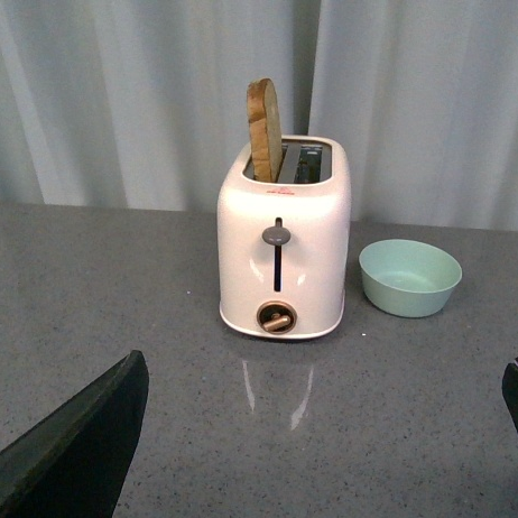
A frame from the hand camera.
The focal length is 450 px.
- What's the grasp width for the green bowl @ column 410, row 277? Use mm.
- Roughly 112 mm.
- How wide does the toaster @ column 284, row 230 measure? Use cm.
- Looks like 12.1 cm.
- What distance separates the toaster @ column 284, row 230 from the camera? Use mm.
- Close to 379 mm.
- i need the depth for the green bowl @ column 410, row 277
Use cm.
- About 58.4 cm.
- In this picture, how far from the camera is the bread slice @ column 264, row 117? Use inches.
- 16.8 in from the camera.
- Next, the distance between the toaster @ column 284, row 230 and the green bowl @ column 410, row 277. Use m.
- The distance is about 0.267 m.
